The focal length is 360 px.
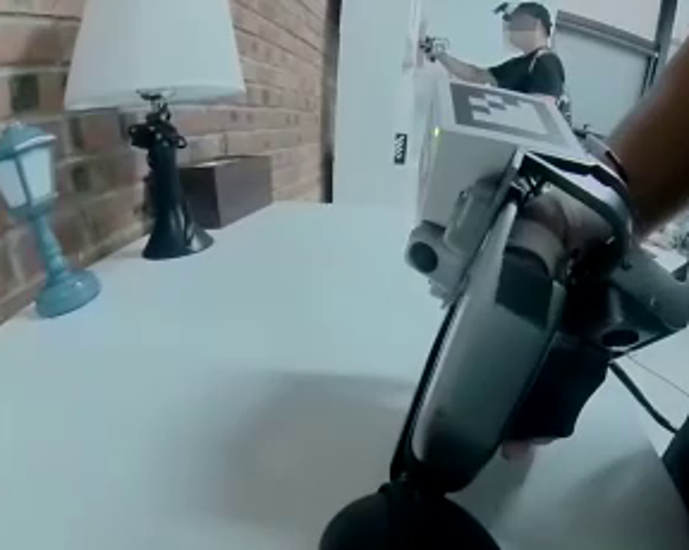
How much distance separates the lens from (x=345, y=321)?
31.3cm

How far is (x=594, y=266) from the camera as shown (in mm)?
142

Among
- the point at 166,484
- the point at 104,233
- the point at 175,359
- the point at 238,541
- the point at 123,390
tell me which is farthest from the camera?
the point at 104,233

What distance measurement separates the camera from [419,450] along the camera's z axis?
10.5 cm

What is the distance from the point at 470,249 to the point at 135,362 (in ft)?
0.834

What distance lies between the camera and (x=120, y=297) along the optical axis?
14.85 inches

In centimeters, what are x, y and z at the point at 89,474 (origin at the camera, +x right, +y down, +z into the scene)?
(-14.9, 9.9, 16.7)

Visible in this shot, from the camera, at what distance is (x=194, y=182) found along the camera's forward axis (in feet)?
1.909

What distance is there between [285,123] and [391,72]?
51.5cm

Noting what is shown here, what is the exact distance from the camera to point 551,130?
152 mm

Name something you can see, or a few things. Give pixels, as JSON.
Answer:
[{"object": "white-shaded lamp", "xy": [156, 51]}]

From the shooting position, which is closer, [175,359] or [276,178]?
[175,359]

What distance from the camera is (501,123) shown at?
15.1 centimetres

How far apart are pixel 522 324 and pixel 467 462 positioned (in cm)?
4.9

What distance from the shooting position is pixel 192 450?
0.605ft

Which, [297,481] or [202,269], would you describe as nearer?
[297,481]

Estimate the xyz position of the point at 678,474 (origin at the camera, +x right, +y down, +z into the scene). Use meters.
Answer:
(0.201, 0.108, 0.136)
